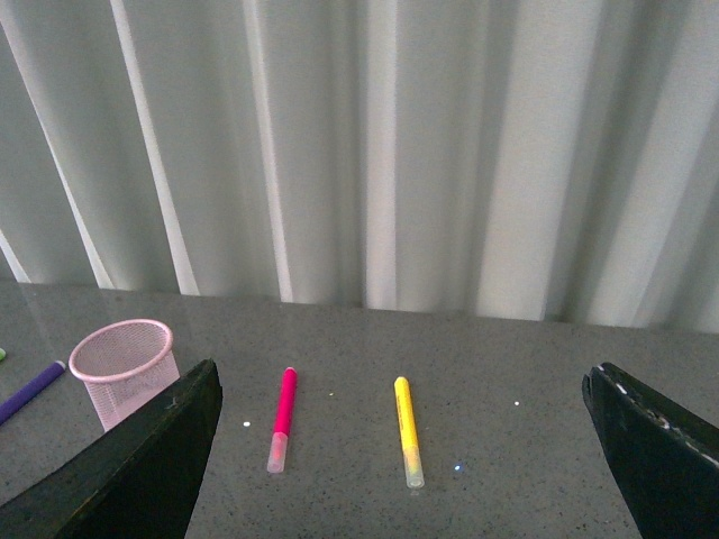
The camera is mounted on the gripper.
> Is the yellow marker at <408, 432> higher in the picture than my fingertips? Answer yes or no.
No.
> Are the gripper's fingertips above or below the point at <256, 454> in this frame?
Above.
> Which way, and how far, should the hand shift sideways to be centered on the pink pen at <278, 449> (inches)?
Left: 3.5 in.
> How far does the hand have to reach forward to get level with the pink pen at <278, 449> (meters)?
0.213 m.
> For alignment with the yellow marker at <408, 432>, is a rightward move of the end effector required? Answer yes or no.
Yes.
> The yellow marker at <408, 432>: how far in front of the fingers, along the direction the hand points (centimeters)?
22.7 cm.
